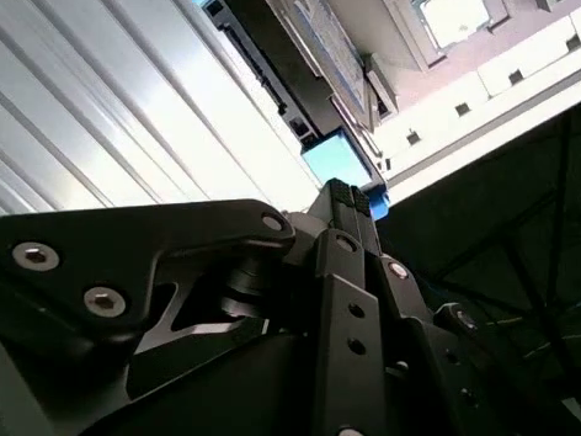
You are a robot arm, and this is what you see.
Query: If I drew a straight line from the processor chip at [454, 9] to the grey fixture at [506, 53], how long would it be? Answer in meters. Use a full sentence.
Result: Measured point to point, the processor chip at [454, 9] and the grey fixture at [506, 53] are 0.055 meters apart.
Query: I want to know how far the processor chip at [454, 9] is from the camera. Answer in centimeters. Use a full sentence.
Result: The estimated depth of the processor chip at [454, 9] from the camera is 29.9 centimeters.
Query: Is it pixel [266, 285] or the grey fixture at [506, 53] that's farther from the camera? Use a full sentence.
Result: When pixel [266, 285] and the grey fixture at [506, 53] are compared by camera distance, the farther is the grey fixture at [506, 53].
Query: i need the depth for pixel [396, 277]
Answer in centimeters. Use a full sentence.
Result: The depth of pixel [396, 277] is 12.2 centimeters.
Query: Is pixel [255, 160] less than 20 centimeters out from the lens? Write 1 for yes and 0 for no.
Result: 0
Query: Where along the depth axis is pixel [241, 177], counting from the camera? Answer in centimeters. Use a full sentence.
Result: The z-distance from the camera to pixel [241, 177] is 39.3 centimeters.
